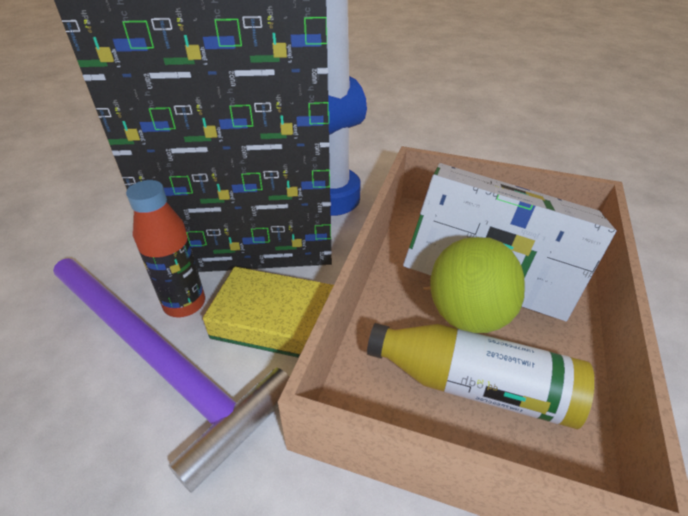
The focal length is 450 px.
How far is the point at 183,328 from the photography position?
17.96 inches

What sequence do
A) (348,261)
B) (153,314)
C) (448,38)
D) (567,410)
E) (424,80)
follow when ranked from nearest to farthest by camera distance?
(567,410), (348,261), (153,314), (424,80), (448,38)

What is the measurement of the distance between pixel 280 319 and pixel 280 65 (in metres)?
0.222

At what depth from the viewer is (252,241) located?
49.0cm

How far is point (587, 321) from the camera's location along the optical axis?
0.461m

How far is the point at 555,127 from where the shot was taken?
2.560ft

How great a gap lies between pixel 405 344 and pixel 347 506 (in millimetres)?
132

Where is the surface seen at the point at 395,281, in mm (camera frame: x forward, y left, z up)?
(501, -57, -26)

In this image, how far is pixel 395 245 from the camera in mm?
546

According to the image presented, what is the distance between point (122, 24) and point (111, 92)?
0.186 ft

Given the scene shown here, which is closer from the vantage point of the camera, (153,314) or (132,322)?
(132,322)

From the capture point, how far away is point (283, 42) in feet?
1.169

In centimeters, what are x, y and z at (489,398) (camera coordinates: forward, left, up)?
(36.5, -11.8, -11.4)

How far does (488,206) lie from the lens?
1.360 ft

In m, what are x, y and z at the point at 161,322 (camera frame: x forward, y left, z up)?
(0.461, 0.187, -0.066)

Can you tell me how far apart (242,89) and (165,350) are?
23.8 centimetres

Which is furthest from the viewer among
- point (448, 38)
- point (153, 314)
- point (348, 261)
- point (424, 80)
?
point (448, 38)

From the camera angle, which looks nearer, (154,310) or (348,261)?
(348,261)

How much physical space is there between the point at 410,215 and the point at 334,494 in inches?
13.97

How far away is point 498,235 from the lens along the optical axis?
422mm

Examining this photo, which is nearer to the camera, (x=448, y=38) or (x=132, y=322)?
(x=132, y=322)

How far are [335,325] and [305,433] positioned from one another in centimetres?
9.8

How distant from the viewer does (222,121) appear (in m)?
0.396
